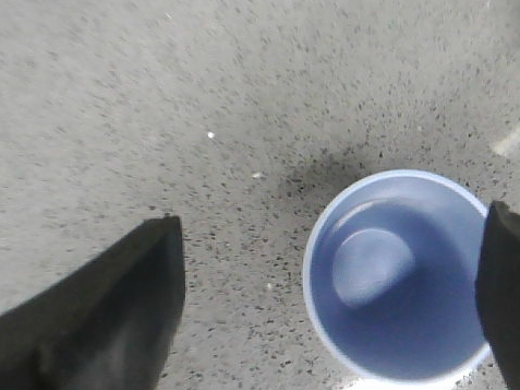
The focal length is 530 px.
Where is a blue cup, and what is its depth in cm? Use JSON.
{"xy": [394, 245], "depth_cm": 30.3}
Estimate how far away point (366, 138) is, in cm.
31.9
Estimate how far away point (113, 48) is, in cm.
32.4
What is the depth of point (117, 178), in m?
0.306
